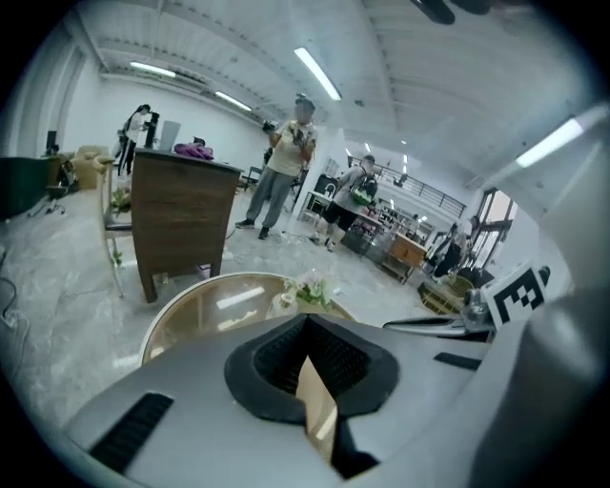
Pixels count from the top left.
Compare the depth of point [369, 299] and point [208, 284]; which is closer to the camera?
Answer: point [208, 284]
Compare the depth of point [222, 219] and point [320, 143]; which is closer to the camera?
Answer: point [222, 219]
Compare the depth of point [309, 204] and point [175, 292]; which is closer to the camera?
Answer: point [175, 292]
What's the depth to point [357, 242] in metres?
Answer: 3.06
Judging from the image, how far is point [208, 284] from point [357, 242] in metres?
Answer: 3.05
